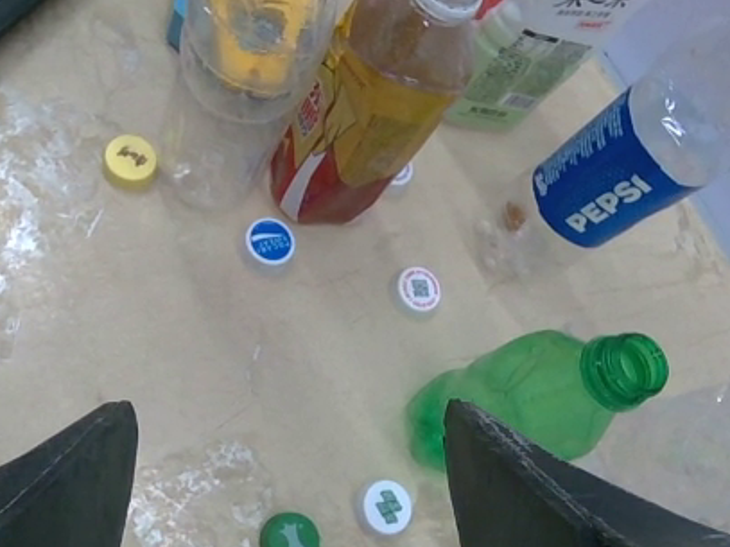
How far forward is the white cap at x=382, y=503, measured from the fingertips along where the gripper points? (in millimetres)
91 mm.

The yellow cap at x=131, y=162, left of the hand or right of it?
Left.

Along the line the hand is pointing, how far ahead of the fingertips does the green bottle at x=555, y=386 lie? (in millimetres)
94 mm.

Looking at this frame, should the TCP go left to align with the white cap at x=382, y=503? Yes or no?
No.

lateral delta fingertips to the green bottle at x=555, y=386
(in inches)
4.4 in to the right.

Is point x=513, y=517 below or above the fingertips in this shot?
Below.

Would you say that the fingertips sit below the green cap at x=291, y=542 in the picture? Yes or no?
No.

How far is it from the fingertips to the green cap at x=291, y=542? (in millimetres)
225 mm.

